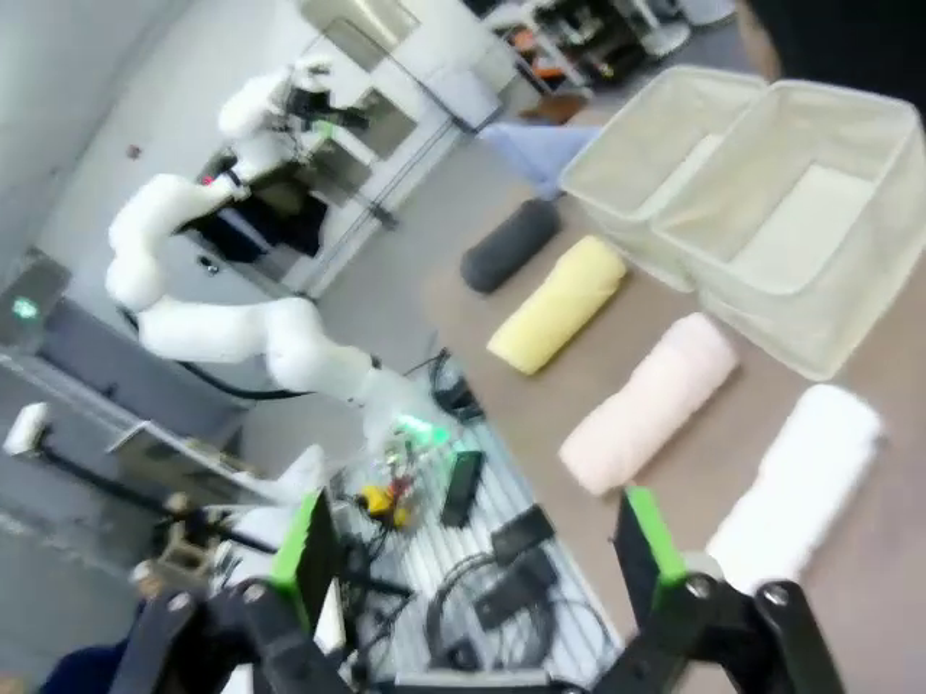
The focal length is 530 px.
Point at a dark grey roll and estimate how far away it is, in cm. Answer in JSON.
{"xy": [486, 266], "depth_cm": 91.9}
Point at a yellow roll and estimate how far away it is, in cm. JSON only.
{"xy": [586, 273], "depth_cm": 69.9}
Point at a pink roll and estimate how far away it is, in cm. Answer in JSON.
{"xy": [692, 360], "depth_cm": 51.0}
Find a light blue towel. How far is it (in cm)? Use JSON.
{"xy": [538, 152], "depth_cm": 91.2}
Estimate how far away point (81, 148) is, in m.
3.288
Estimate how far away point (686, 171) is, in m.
0.745
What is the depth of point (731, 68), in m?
2.227
